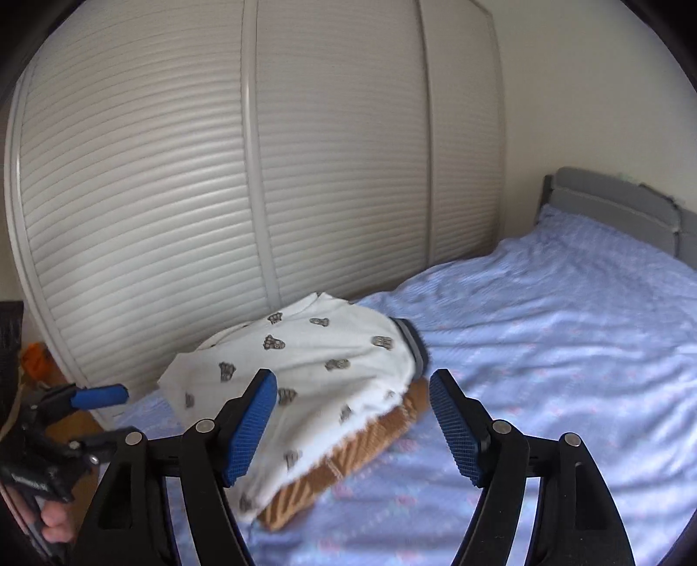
Is the point at (482, 148) nearer to the camera than the slatted wardrobe doors seen at (174, 173), or the other way round?
The slatted wardrobe doors seen at (174, 173).
Could you check if the point at (488, 230) is closer to the camera than 3000 mm? Yes or no?
Yes.
Could you estimate how far the point at (179, 210) is from the camera (mm)?
659 mm.
Which one is deeper in the image, the point at (457, 504) or the point at (427, 429)?
The point at (427, 429).
Not the pixel distance, the real one: how far is the point at (457, 504) from the slatted wardrobe doors seen at (174, 173) (mm)?
948 mm.
distance camera the point at (371, 520)
Measure in mm.
183 mm.
